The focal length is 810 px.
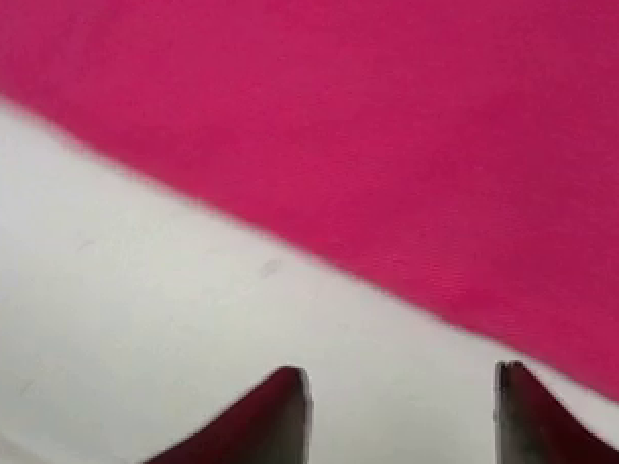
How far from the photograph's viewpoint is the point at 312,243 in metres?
0.278

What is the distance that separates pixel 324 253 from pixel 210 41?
3.33 inches

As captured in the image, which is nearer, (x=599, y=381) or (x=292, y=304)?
(x=599, y=381)

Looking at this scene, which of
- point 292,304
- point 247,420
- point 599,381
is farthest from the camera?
point 292,304

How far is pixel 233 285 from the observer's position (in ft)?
0.972

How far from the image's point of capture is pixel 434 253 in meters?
0.256

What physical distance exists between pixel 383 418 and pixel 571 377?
66mm

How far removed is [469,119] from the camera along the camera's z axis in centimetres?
24.9

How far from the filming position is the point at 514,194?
24.3 cm

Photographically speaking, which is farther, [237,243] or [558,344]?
[237,243]

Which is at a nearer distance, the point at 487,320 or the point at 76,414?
the point at 487,320

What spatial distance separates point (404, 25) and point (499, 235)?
0.073 metres

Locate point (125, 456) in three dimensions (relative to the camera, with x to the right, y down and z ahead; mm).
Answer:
(-71, 88, 323)

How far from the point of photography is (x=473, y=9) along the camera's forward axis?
24.6cm

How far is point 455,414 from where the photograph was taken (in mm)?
257

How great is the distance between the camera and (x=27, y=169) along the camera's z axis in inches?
13.39

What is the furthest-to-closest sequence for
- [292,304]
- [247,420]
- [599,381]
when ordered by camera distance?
1. [292,304]
2. [599,381]
3. [247,420]

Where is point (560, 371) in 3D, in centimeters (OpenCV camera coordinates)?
(7.7, 4.3, 23.9)

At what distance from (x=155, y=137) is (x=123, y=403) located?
0.339 feet

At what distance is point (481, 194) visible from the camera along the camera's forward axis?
248 mm

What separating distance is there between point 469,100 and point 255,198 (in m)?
0.084

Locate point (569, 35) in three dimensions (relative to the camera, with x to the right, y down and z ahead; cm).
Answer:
(7.7, -5.8, 23.2)

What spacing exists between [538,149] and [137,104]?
0.150m
